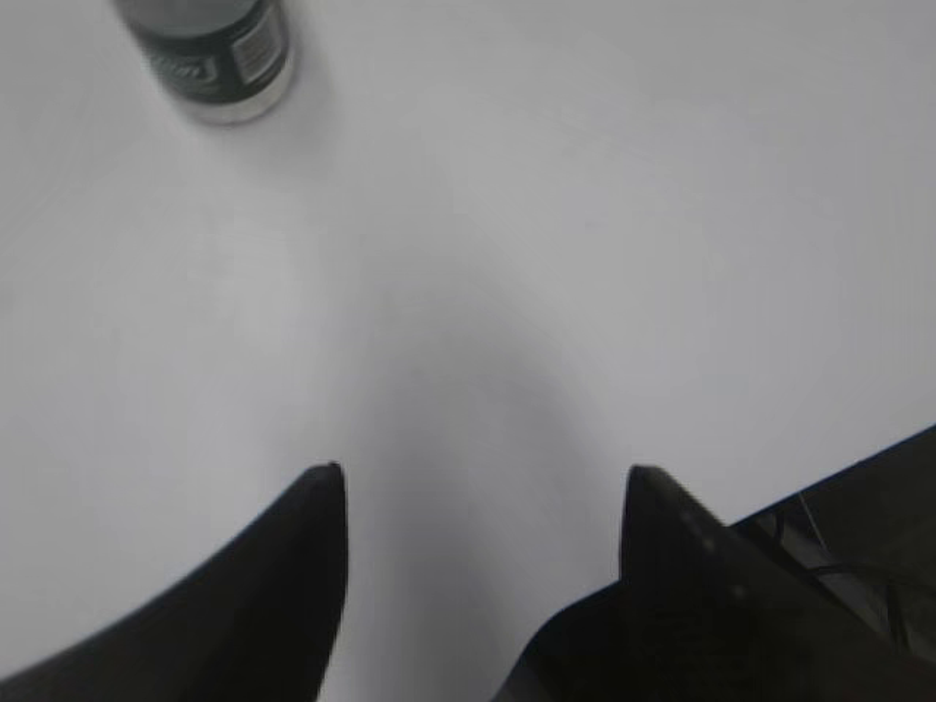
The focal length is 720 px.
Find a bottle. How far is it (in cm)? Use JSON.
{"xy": [220, 54], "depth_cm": 25.2}
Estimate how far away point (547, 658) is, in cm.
30.6
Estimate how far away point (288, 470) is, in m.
0.299
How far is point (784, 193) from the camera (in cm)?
34.4
